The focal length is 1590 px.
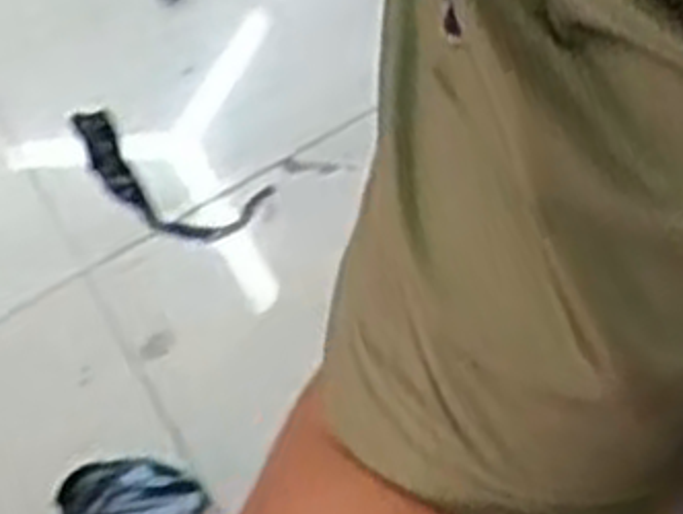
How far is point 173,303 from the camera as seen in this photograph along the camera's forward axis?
199.4 centimetres

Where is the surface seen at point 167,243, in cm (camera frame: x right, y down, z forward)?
(-21.9, -1.7, 200.3)

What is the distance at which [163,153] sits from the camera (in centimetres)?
205.7

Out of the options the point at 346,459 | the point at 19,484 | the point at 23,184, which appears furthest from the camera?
the point at 23,184

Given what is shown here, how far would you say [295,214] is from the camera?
2.023 m

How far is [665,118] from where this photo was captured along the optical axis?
0.846 feet

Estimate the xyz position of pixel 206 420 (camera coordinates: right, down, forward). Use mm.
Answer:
(-167, 202, 1985)

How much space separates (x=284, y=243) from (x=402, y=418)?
170.8 cm

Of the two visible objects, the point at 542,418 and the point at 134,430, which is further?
the point at 134,430

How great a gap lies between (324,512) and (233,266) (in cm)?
169.1

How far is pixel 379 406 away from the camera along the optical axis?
0.318 m

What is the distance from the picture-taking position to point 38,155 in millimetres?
2214

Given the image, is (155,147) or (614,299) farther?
(155,147)

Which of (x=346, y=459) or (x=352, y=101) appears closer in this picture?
(x=346, y=459)

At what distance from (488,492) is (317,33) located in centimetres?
172.2

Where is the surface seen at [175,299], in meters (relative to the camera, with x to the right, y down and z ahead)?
(-0.208, 0.053, 1.995)

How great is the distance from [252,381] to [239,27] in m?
0.481

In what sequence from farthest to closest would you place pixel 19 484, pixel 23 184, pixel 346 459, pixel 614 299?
pixel 23 184
pixel 19 484
pixel 346 459
pixel 614 299

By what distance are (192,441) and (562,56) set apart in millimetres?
1765

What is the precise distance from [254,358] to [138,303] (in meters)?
0.160

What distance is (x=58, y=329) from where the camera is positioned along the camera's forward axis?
197.3cm

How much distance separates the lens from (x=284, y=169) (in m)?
2.032

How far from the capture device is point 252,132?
2.017m
